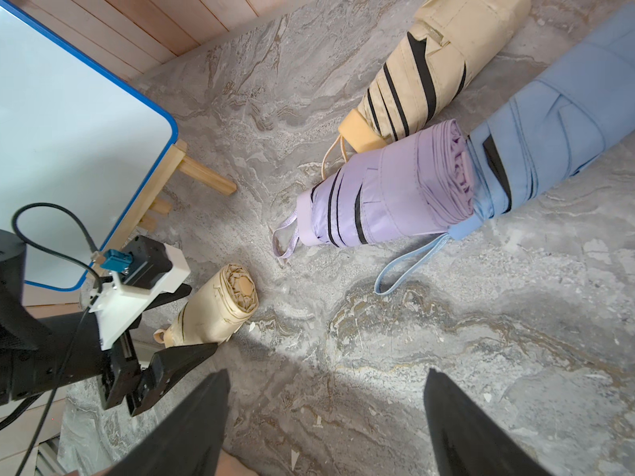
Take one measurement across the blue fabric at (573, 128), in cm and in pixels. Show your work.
True span: about 5.9 cm
Edges: (537, 77), (595, 158)
Apparent span = sqrt((595 - 537)^2 + (158 - 77)^2) = 100 px
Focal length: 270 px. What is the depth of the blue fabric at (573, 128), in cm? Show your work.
Depth = focal length * true span / apparent span = 270 * 5.9 / 100 = 15.9 cm
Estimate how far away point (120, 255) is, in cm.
22.8
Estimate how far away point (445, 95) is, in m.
0.210
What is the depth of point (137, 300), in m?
0.232
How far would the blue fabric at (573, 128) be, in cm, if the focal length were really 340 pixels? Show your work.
Depth = focal length * true span / apparent span = 340 * 5.9 / 100 = 20.1 cm
